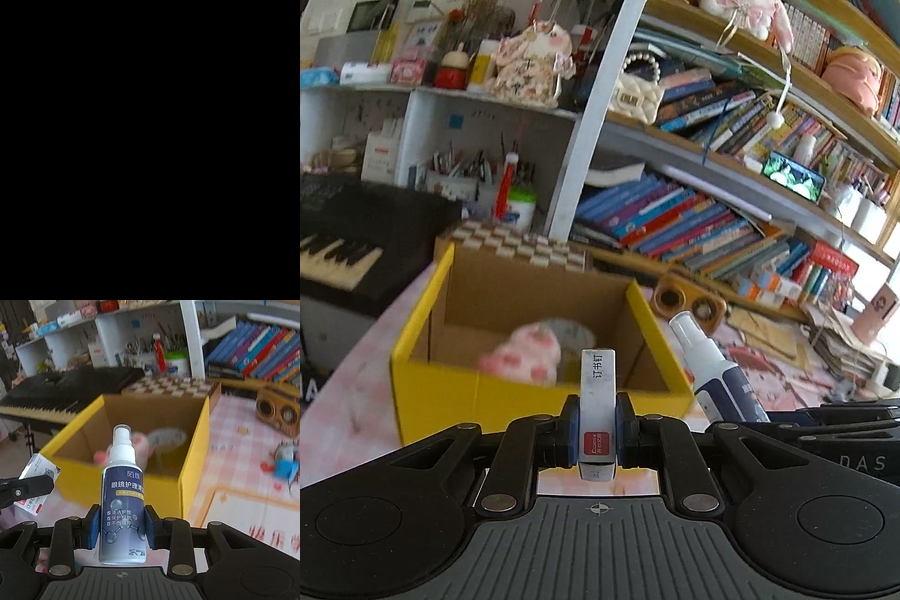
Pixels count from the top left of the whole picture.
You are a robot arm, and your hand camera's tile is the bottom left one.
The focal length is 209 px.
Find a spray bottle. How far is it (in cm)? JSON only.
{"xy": [123, 511], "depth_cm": 12.2}
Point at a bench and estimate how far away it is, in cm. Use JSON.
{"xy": [254, 431], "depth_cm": 41.6}
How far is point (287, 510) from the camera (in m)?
0.252
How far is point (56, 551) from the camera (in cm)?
6.5
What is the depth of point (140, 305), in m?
0.514
